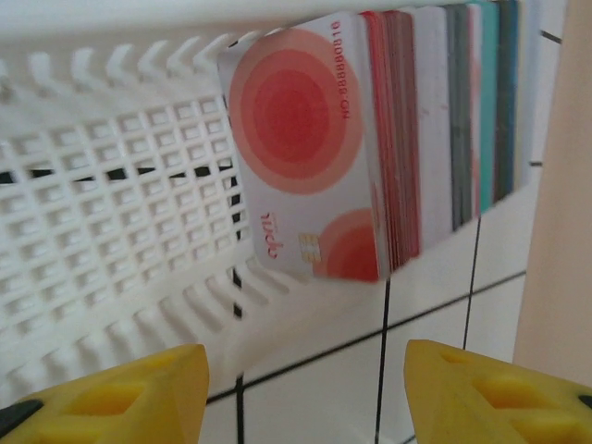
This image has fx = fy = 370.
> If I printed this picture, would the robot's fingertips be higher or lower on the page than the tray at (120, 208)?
lower
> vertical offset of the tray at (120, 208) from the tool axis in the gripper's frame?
up by 0.024 m
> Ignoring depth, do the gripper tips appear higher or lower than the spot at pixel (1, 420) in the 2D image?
higher
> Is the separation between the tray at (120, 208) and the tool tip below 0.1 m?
yes
